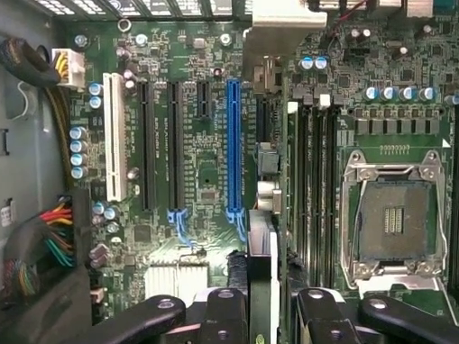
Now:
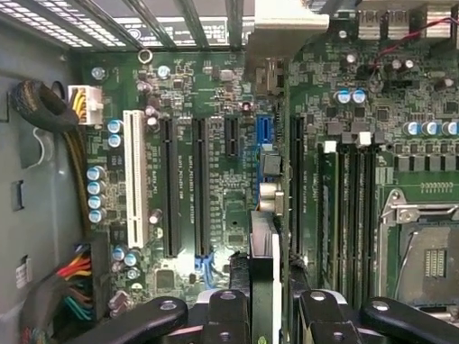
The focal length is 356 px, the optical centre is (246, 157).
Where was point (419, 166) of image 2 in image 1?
[377, 129]
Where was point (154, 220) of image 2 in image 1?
[131, 176]
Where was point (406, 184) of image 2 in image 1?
[366, 146]
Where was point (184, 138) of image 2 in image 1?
[160, 101]
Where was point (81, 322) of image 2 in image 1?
[63, 268]
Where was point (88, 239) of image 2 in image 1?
[70, 193]
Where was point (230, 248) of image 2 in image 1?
[202, 205]
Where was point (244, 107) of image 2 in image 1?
[216, 73]
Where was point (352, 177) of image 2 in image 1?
[315, 139]
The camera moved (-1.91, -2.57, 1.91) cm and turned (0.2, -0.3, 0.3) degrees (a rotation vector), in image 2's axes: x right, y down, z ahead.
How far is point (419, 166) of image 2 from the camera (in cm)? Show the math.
Match in image 1: (377, 129)
Lens distortion: small
Corrected for the turn = (377, 129) rotated by (-0.2, 0.3, -0.3) degrees = (379, 130)
Parallax in x = 379 - 419 = -40 px
Pixels from centre = 379 - 246 = 133 px
Depth = (focal length × move right - pixels from centre × move ahead) / parallax = (356 × (-1.91) - 133 × 1.91) / (-40) = (-679.96 - 254.03) / (-40) = -933.99 / (-40) = 23.3 cm
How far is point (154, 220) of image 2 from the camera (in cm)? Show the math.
Match in image 1: (131, 176)
Lens distortion: small
Corrected for the turn = (131, 176) rotated by (-0.2, 0.3, -0.3) degrees = (133, 178)
Parallax in y = 178 - 220 = -42 px
Pixels from centre = 178 - 157 = 21 px
Depth = (focal length × move down - pixels from centre × move ahead) / parallax = (356 × (-2.57) - 21 × 1.91) / (-42) = (-914.92 - 40.11) / (-42) = -955.03 / (-42) = 22.7 cm
